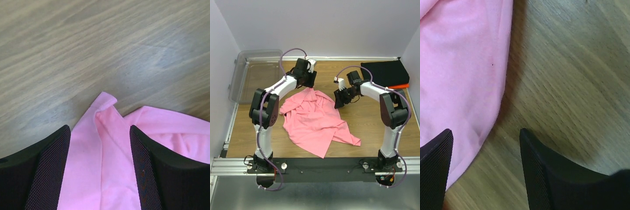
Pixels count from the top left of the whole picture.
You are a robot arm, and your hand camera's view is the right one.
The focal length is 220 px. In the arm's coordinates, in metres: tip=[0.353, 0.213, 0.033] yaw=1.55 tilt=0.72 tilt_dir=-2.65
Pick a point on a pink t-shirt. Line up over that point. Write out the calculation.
Pink t-shirt: at (426, 60)
Going straight down, the gripper lands at: (492, 128)
Error right in the image: about -0.053 m
Error up in the image: about 0.048 m
Image right, in the arm's axes = (cos(yaw), sin(yaw)) = (cos(1.55), sin(1.55)) = (0.021, 1.000)
Image up, in the arm's axes = (-sin(yaw), cos(yaw)) = (-1.000, 0.021)
Move = error right * image right + error up * image up = -0.053 * (0.021, 1.000) + 0.048 * (-1.000, 0.021) = (-0.049, -0.052) m
Goal = tip + move = (0.353, 0.213) + (-0.049, -0.052) = (0.304, 0.161) m
Distance to move = sqrt((-0.049)^2 + (-0.052)^2) = 0.071 m
Lined up before moving (within 0.02 m)? 0.071 >= 0.02, so no
